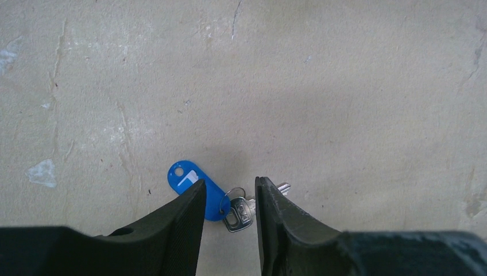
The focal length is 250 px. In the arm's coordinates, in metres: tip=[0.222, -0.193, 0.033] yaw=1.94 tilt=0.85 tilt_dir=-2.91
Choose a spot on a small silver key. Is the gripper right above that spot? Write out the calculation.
Small silver key: at (241, 215)
Spot straight below the gripper: (230, 175)
Error right in the image ≈ 0.008 m
Error up in the image ≈ -0.028 m
Image right, in the arm's axes = (cos(yaw), sin(yaw)) = (cos(1.94), sin(1.94)) = (-0.361, 0.933)
Image up, in the arm's axes = (-sin(yaw), cos(yaw)) = (-0.933, -0.361)
Move = error right * image right + error up * image up = 0.008 * (-0.361, 0.933) + (-0.028) * (-0.933, -0.361) = (0.023, 0.018) m
New position = tip + move = (0.222, -0.193) + (0.023, 0.018) = (0.245, -0.175) m
Distance to move = sqrt(0.023^2 + 0.018^2) = 0.029 m
Lined up (within 0.02 m)? 0.029 >= 0.02, so no
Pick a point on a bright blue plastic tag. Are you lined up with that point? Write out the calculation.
Bright blue plastic tag: at (187, 177)
Spot straight below the gripper: (230, 175)
Error right in the image ≈ -0.028 m
Error up in the image ≈ 0.000 m
Image right, in the arm's axes = (cos(yaw), sin(yaw)) = (cos(1.94), sin(1.94)) = (-0.361, 0.933)
Image up, in the arm's axes = (-sin(yaw), cos(yaw)) = (-0.933, -0.361)
Move = error right * image right + error up * image up = -0.028 * (-0.361, 0.933) + 0.000 * (-0.933, -0.361) = (0.010, -0.026) m
New position = tip + move = (0.222, -0.193) + (0.010, -0.026) = (0.232, -0.219) m
Distance to move = sqrt(0.010^2 + (-0.026)^2) = 0.028 m
Lined up (within 0.02 m)? 0.028 >= 0.02, so no
